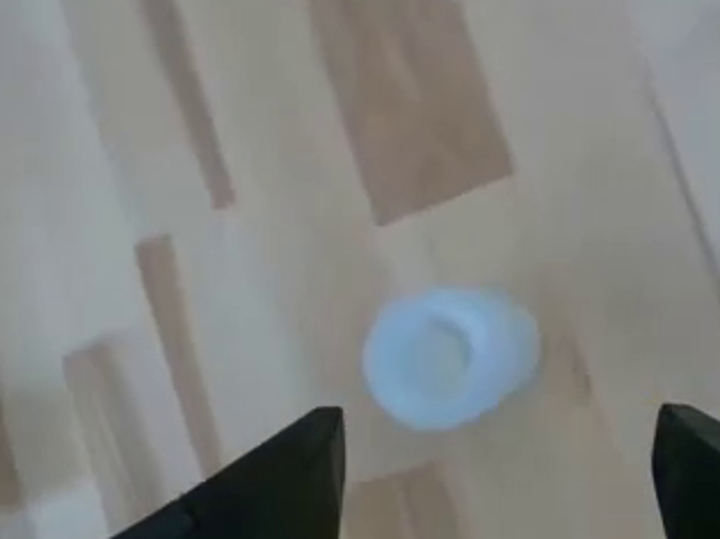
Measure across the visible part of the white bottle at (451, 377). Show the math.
Actual size ≈ 3.1 cm
Endpoints: (451, 288), (451, 428)
Apparent size = 428 - 288 = 140 px
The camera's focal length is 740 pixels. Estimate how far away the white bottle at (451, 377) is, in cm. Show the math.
Distance from the camera = focal length · actual size / apparent size = 740 · 3.1 / 140 = 16.4 cm
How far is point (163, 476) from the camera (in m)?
0.256
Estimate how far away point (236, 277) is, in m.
0.247
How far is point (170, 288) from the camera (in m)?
0.254
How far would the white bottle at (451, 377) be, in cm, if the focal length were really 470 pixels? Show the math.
Distance from the camera = focal length · actual size / apparent size = 470 · 3.1 / 140 = 10.4 cm
